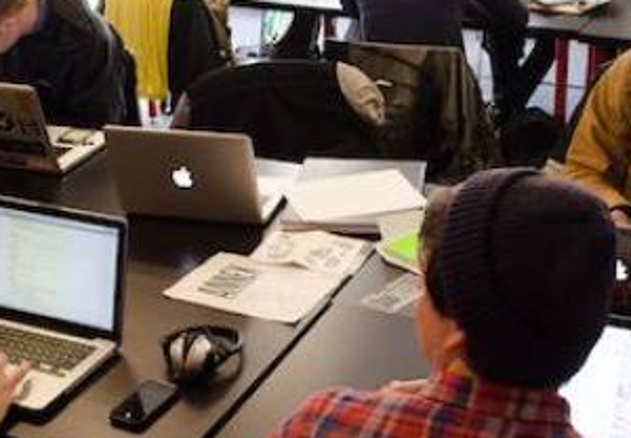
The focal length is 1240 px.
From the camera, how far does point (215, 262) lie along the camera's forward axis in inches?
95.1

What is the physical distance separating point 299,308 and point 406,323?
199 mm

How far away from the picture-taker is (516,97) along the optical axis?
4.86 m

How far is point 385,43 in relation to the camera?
395 centimetres

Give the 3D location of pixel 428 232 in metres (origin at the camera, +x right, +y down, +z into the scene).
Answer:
(0.12, 0.01, 1.27)

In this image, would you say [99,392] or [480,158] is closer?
[99,392]

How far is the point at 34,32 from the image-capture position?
320cm

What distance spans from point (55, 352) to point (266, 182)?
2.54 ft

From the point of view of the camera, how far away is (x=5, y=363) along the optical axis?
202cm

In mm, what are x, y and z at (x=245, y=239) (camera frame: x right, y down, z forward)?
(-143, 40, 2513)

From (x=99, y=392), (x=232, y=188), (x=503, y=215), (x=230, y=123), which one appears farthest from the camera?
(x=230, y=123)

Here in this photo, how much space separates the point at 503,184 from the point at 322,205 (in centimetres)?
145

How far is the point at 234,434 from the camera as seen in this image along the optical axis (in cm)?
189

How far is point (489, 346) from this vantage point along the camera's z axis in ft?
3.67

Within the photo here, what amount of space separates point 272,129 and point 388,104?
19.5 inches

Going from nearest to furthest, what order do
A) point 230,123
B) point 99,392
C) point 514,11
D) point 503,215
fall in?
1. point 503,215
2. point 99,392
3. point 230,123
4. point 514,11

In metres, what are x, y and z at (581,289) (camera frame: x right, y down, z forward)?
(0.24, 0.06, 1.11)

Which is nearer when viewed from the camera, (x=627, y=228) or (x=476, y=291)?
(x=476, y=291)

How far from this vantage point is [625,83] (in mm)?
2533

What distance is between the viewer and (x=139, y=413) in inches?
75.7

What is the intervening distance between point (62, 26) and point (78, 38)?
54 mm

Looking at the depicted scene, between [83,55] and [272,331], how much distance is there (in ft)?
4.39

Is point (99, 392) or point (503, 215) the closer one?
point (503, 215)
